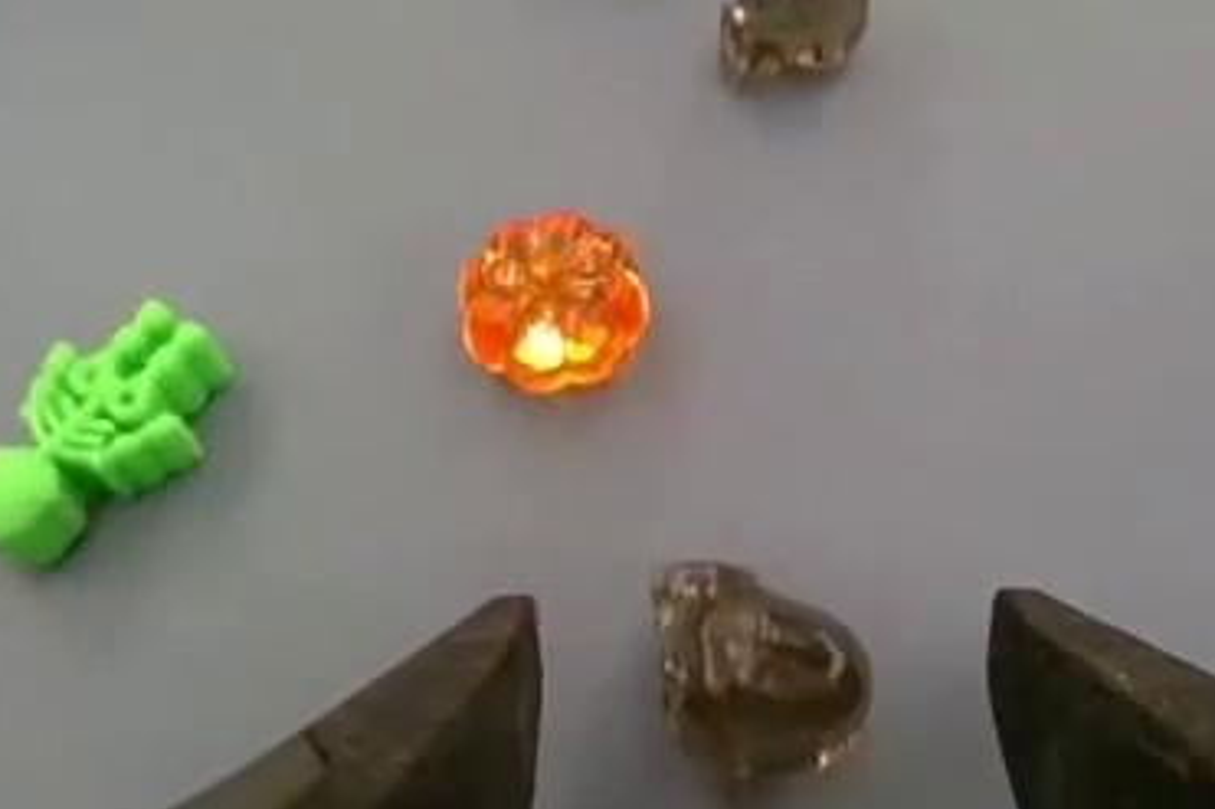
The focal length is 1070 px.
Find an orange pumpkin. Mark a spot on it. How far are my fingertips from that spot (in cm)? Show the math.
Where the fingertips would meet: pixel (764, 665), depth ≈ 10.9 cm
Orange pumpkin: pixel (551, 283), depth ≈ 13.1 cm
Ahead = object depth - fingertip depth = 13.1 - 10.9 = 2.2 cm
Right of the fingertips ≈ -2.4 cm
Down from the fingertips ≈ -4.3 cm
Distance = √(ahead² + right² + down²) = √(2.2² + (-2.4)² + (-4.3)²) = 5.4 cm
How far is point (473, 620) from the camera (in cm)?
9.8
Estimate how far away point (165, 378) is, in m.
0.127
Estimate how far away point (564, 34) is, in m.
0.163
